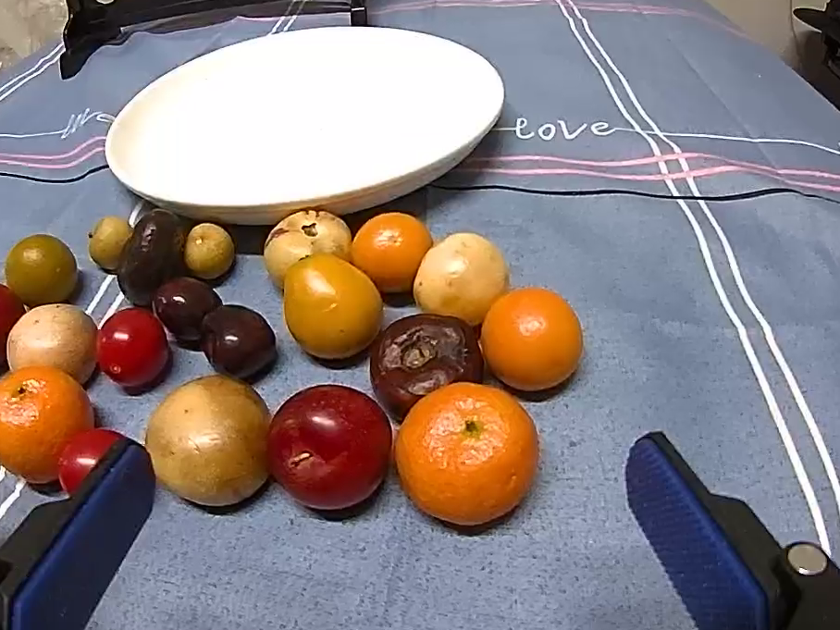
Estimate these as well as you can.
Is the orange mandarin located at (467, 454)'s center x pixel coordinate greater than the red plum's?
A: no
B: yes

B

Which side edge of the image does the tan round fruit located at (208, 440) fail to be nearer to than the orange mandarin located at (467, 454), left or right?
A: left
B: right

B

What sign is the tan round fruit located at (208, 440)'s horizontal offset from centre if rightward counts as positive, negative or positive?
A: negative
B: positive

A

